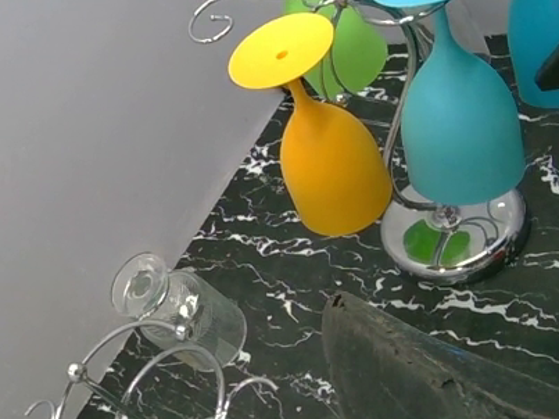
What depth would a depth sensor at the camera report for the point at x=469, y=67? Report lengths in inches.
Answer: 17.4
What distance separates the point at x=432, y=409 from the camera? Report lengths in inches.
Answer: 3.9
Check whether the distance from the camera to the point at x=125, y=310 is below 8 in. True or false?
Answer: false
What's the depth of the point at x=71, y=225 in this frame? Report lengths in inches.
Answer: 28.7
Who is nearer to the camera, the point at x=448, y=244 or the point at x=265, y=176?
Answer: point at x=448, y=244
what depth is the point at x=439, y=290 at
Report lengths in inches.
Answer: 25.9
